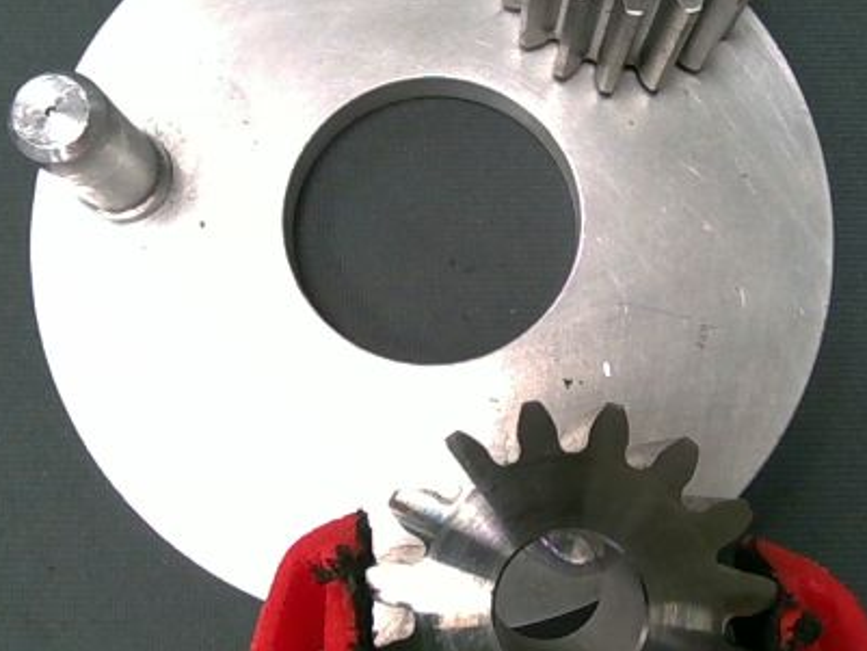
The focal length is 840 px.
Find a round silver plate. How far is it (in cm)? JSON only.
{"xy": [336, 1], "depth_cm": 14.1}
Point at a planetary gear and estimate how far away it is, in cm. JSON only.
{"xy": [556, 606], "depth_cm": 12.2}
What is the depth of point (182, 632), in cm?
13.5
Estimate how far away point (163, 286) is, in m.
0.134
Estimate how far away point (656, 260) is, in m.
0.136
